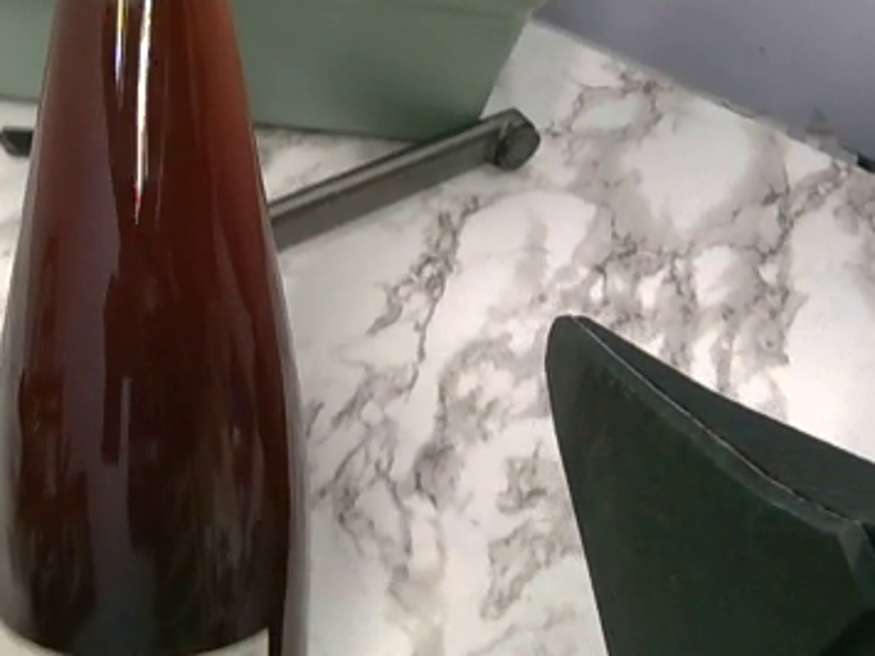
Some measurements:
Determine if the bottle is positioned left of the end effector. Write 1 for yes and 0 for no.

1

